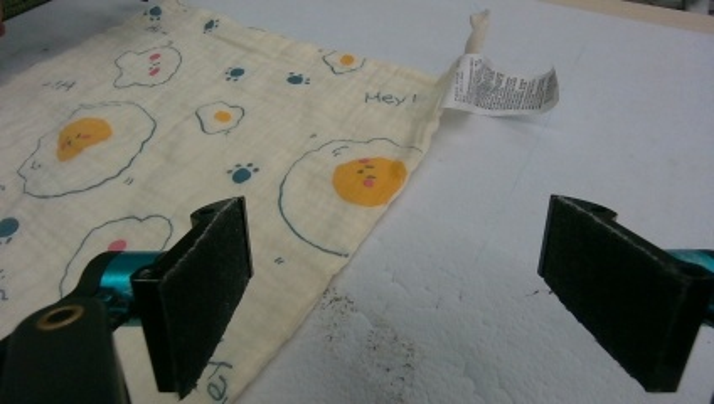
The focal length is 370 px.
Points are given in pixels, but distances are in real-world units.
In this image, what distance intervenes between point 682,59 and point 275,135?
0.26 m

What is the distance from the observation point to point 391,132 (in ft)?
0.68

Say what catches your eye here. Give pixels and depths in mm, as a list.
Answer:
- white care label (500, 83): 212 mm
- bare white mat (539, 152): 190 mm

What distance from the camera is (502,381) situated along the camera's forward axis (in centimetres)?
12.7

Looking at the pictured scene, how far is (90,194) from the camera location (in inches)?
7.66

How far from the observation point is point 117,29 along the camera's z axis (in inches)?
12.25

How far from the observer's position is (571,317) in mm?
138

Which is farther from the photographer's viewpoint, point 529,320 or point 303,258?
point 303,258

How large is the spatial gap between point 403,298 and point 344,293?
0.02 meters

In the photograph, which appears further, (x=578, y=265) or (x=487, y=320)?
(x=487, y=320)

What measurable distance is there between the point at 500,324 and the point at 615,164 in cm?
10.9

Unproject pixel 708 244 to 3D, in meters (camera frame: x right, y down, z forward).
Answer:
(0.147, 0.018, 0.152)

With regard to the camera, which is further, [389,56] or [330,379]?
[389,56]

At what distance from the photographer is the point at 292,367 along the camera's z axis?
0.440 ft

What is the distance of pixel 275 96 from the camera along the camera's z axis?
235 mm

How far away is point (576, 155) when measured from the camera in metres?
0.19

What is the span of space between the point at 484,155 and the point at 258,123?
13.1cm

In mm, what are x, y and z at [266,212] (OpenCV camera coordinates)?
(-44, 6, 178)
